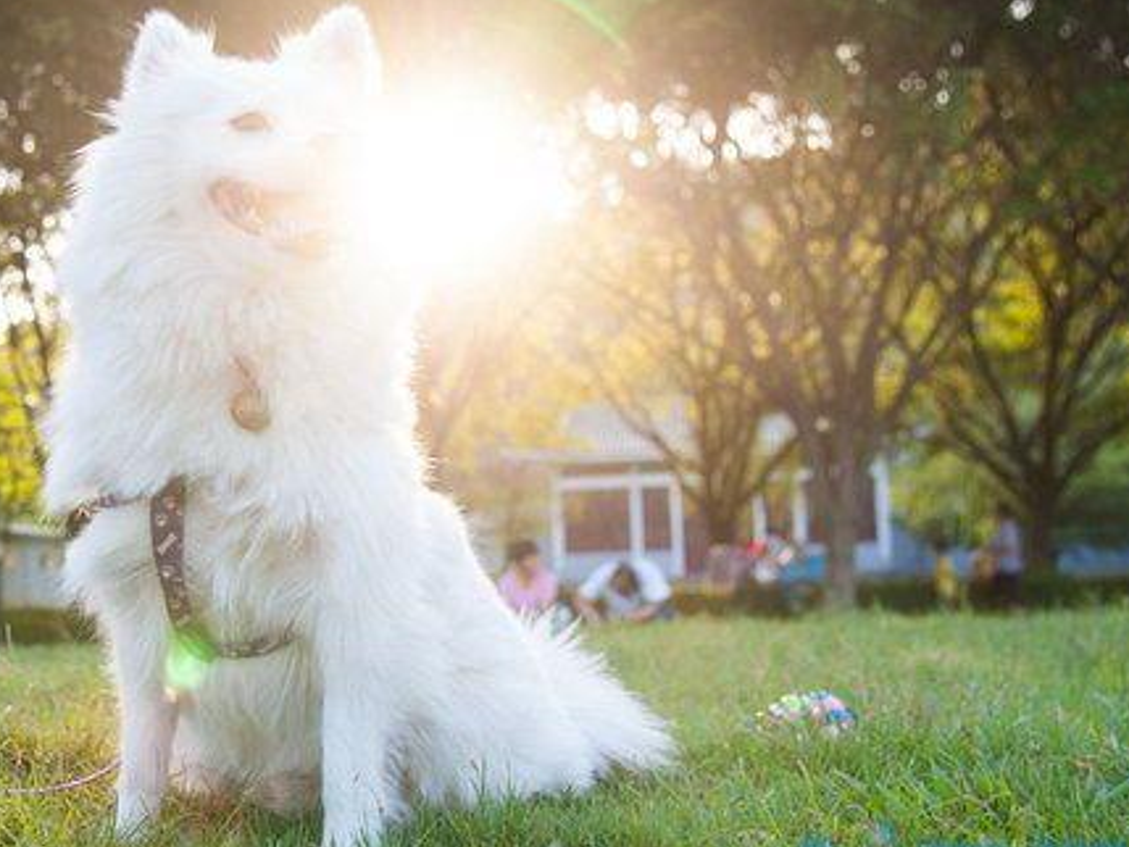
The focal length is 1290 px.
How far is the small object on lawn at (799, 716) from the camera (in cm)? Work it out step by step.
Edge pixels: (757, 713), (855, 722)
Real size ≈ 33.1 cm
Size in the image = √((855 - 757)² + (722 - 713)²) = 98 px
Distance from the camera = focal length · real size / size in the image = 1290 · 33.1 / 98 = 435.7 cm
